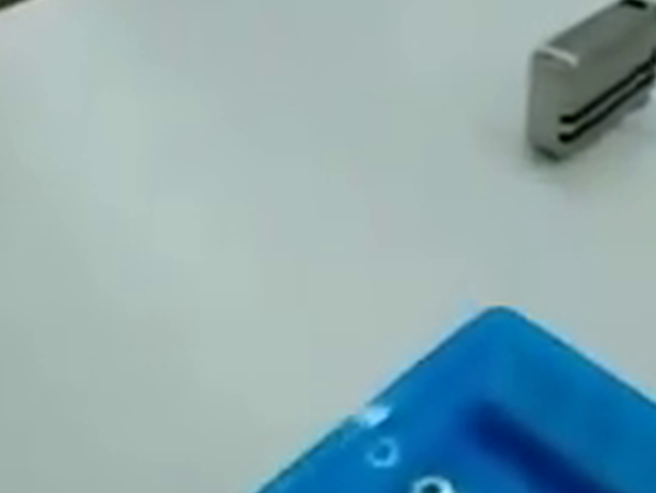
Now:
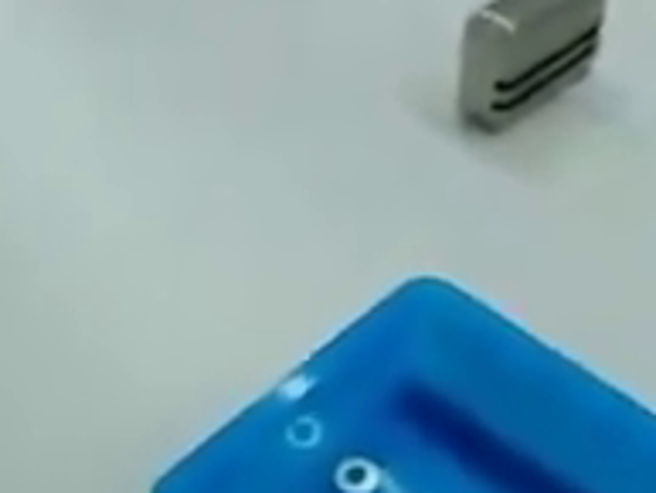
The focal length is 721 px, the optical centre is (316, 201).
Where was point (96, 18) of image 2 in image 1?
[171, 50]
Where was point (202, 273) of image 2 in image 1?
[282, 303]
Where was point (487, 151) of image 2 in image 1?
[553, 181]
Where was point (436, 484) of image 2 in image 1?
out of view
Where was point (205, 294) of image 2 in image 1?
[286, 322]
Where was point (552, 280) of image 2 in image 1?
[613, 308]
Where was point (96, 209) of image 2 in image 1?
[179, 240]
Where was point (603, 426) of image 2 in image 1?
out of view
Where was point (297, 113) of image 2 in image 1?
[370, 146]
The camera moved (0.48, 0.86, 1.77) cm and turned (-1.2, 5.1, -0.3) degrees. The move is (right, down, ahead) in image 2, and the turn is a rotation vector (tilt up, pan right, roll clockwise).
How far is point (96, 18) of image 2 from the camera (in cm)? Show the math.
Match in image 1: (171, 50)
Lens distortion: too large to triangulate
Depth by eye ≈ 51.5 cm
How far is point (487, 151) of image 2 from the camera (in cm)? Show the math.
Match in image 1: (553, 181)
Lens distortion: too large to triangulate
Depth by eye ≈ 37.9 cm
